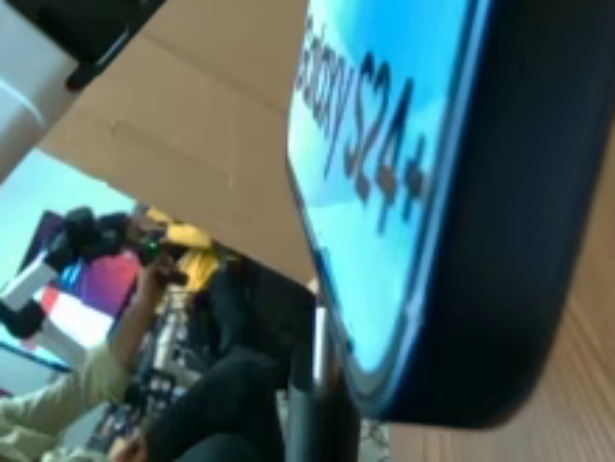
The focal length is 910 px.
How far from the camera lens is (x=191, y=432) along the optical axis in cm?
223.0

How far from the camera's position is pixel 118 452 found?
210.1 centimetres

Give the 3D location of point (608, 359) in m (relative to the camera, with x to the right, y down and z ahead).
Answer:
(0.191, 0.082, 0.569)

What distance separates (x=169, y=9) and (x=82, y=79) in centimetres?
60.5

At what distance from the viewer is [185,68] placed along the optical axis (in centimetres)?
83.1

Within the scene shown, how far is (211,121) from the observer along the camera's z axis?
84.7 centimetres

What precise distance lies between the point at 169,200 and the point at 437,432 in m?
0.337

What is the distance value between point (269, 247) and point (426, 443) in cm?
24.4

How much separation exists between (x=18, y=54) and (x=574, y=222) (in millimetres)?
207

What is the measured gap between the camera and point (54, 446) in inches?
89.29

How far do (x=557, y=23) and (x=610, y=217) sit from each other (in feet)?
2.096

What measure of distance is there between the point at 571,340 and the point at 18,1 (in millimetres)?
491

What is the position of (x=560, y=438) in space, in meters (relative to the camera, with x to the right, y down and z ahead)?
(0.163, 0.133, 0.577)

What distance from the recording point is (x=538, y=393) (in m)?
0.629

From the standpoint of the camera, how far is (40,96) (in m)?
0.231

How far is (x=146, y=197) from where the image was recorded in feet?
2.898

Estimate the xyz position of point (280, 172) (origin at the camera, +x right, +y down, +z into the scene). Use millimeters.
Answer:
(-24, -55, 856)

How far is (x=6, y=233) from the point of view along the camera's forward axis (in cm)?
355.2
